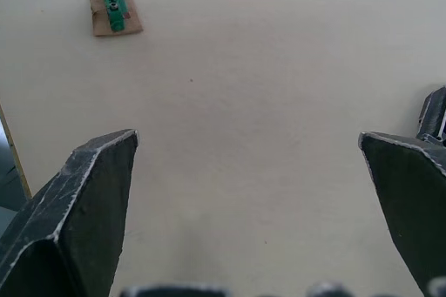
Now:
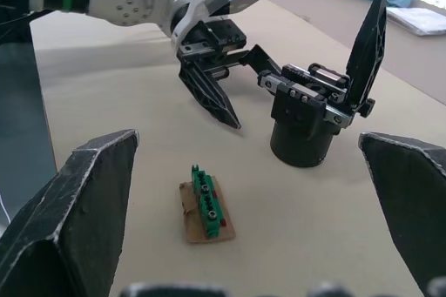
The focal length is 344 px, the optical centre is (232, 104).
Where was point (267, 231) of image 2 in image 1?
[174, 25]
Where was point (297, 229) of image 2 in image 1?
[203, 23]
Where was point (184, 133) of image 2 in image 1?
out of view
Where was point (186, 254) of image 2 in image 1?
[93, 44]
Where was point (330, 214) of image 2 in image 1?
[238, 12]
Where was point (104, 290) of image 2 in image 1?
on the gripper
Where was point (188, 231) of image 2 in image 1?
[95, 27]
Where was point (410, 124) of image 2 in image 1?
out of view
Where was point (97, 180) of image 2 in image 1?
on the gripper
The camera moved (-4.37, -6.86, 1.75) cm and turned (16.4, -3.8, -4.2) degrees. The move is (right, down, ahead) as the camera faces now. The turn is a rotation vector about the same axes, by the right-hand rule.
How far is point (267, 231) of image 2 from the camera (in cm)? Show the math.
Same point in image 1: (174, 25)
Lens distortion: small
With the camera's turn undone = (174, 25) rotated by (-16.4, 3.8, 4.2) degrees = (201, 122)
Shift in y = 122 − 231 = -109 px
Pixels from centre = 122 − 104 = 18 px
Depth = (focal length × move down − pixels from centre × move ahead) / shift = (344 × (-6.86) − 18 × 1.75) / (-109) = (-2359.84 − 31.5) / (-109) = -2391.34 / (-109) = 21.9 cm
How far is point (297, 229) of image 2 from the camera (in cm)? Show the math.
Same point in image 1: (203, 23)
Lens distortion: small
With the camera's turn undone = (203, 23) rotated by (-16.4, 3.8, 4.2) degrees = (229, 122)
Shift in y = 122 − 229 = -107 px
Pixels from centre = 122 − 104 = 18 px
Depth = (focal length × move down − pixels from centre × move ahead) / shift = (344 × (-6.86) − 18 × 1.75) / (-107) = (-2359.84 − 31.5) / (-107) = -2391.34 / (-107) = 22.3 cm
